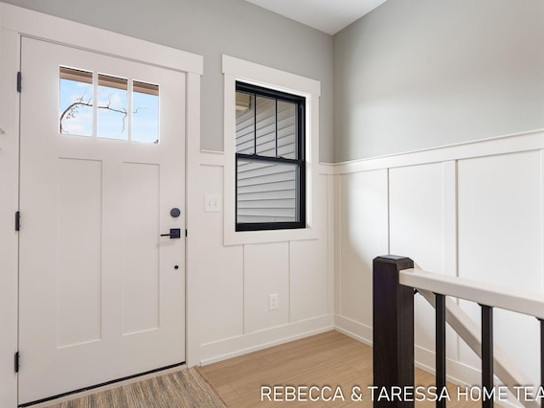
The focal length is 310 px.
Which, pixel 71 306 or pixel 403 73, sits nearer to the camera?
pixel 71 306

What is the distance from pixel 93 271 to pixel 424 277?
6.34 ft

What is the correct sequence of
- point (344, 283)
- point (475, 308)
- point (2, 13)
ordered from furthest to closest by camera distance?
point (344, 283)
point (475, 308)
point (2, 13)

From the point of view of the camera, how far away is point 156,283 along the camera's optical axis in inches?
85.8

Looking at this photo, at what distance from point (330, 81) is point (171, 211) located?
206 cm

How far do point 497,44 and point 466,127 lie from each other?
0.52 m

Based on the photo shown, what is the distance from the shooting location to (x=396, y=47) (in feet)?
8.49

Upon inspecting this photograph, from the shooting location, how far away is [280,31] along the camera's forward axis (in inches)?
110

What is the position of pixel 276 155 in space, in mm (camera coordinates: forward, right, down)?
(2968, 39, -463)

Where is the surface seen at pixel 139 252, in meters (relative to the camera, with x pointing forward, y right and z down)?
(2.12, -0.92, 0.33)

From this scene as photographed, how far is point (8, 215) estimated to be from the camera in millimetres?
1723

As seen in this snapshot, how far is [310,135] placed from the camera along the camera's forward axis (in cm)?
298

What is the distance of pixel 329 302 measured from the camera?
309cm

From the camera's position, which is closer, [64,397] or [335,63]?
[64,397]

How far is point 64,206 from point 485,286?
7.02ft

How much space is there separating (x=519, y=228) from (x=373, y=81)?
162 cm

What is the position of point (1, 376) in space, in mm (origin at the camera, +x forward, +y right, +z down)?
(1665, -1495, 955)

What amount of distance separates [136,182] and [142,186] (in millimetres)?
45

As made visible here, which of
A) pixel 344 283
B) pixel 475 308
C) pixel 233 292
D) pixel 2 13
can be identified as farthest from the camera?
pixel 344 283

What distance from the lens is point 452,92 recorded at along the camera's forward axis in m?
2.22

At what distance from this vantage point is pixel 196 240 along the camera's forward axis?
2344mm

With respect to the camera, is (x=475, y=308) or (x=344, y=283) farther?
(x=344, y=283)

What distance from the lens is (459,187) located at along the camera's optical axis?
217 centimetres
